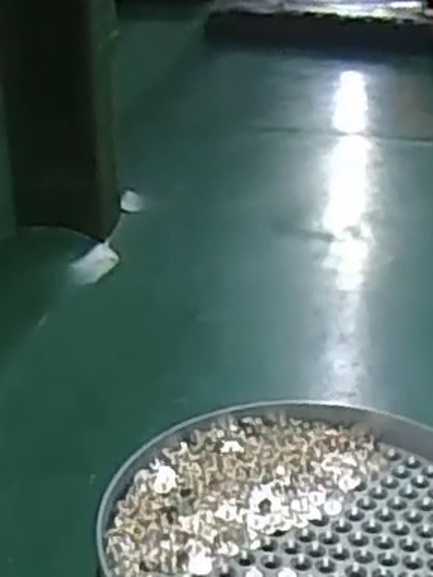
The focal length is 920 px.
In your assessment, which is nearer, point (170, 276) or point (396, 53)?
point (170, 276)

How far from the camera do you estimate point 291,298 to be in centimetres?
40.0

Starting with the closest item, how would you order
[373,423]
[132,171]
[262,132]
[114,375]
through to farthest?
1. [373,423]
2. [114,375]
3. [132,171]
4. [262,132]

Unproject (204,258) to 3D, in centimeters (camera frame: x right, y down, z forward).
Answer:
(-0.5, -1.3, 42.9)

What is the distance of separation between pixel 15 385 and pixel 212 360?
0.237ft

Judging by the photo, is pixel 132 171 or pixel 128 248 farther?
pixel 132 171

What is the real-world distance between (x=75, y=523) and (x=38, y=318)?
0.131 metres

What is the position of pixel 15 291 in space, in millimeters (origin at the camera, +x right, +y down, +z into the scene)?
(-85, 2, 395)

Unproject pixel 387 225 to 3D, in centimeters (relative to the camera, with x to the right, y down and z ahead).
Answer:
(8.8, -3.2, 48.4)

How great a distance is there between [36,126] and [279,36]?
0.483m

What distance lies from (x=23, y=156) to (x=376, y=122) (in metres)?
0.317

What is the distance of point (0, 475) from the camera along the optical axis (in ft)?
0.933

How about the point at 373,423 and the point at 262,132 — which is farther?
the point at 262,132

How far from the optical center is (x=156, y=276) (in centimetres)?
41.3

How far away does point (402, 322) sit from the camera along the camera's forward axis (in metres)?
0.381

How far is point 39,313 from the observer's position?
1.247ft

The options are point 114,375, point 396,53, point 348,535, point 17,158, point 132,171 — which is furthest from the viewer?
point 396,53

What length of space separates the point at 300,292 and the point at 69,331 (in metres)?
0.104

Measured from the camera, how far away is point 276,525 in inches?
9.72

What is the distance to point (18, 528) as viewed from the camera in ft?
0.856

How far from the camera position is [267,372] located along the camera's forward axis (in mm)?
341

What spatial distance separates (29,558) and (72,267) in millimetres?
183

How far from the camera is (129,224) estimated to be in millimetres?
462
